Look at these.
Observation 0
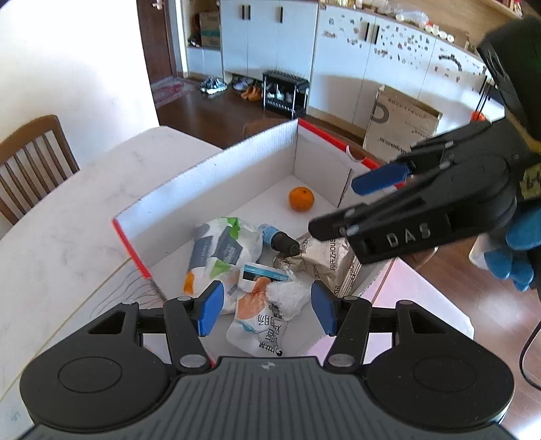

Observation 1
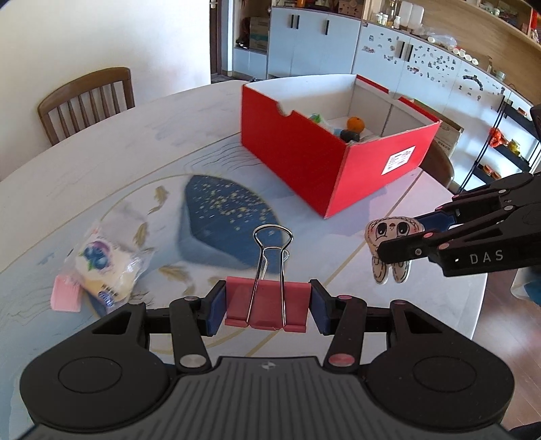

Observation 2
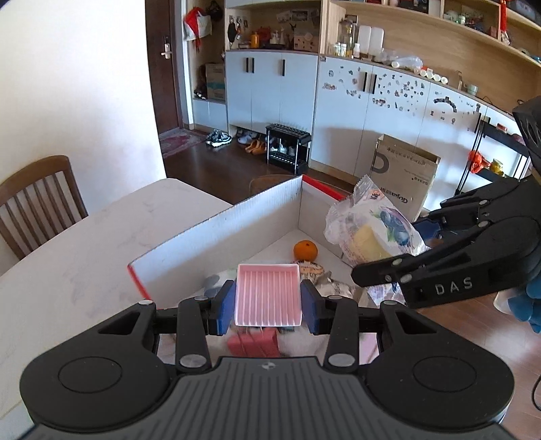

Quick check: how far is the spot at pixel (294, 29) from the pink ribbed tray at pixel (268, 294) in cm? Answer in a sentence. The Euclidean distance from the spot at pixel (294, 29) to the pink ribbed tray at pixel (268, 294) measures 237.8 cm.
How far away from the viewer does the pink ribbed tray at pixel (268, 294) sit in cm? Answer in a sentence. Judging by eye, the pink ribbed tray at pixel (268, 294) is 12.3 cm from the camera.
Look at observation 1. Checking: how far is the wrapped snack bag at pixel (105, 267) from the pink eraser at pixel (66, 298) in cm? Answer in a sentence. The wrapped snack bag at pixel (105, 267) and the pink eraser at pixel (66, 298) sit about 8.2 cm from each other.
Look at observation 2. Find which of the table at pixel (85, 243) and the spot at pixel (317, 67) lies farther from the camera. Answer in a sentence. Between the table at pixel (85, 243) and the spot at pixel (317, 67), the object deeper in the scene is the spot at pixel (317, 67).
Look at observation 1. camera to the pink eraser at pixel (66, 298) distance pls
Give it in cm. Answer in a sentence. Looking through the camera, the pink eraser at pixel (66, 298) is about 20.6 cm away.
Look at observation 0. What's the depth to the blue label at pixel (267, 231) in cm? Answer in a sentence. The range from the camera to the blue label at pixel (267, 231) is 31.1 cm.
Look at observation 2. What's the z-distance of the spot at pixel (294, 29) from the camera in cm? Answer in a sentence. The distance between the camera and the spot at pixel (294, 29) comes out to 171.9 cm.
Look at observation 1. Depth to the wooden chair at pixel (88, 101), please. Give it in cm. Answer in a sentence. The wooden chair at pixel (88, 101) sits 80.8 cm from the camera.
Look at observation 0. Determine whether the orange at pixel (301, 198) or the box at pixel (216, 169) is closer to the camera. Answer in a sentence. For the orange at pixel (301, 198) versus the box at pixel (216, 169), closer to the camera is the box.
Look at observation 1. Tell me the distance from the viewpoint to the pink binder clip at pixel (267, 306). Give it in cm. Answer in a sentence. The z-distance from the camera to the pink binder clip at pixel (267, 306) is 13.5 cm.
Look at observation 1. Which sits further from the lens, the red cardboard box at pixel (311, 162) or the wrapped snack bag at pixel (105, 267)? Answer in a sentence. Measured from the camera, the farther of the wrapped snack bag at pixel (105, 267) and the red cardboard box at pixel (311, 162) is the red cardboard box.
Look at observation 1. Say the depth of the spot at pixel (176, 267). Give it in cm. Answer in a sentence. From the lens, the spot at pixel (176, 267) is about 25.4 cm away.
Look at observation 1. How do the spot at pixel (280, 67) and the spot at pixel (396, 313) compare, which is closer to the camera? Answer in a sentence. Out of the spot at pixel (280, 67) and the spot at pixel (396, 313), closest to the camera is the spot at pixel (396, 313).
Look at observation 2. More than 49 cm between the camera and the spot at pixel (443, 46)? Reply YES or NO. YES.
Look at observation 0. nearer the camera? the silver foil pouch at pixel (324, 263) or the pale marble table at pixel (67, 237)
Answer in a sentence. Depth-wise, of the silver foil pouch at pixel (324, 263) and the pale marble table at pixel (67, 237), the nearer is the silver foil pouch.
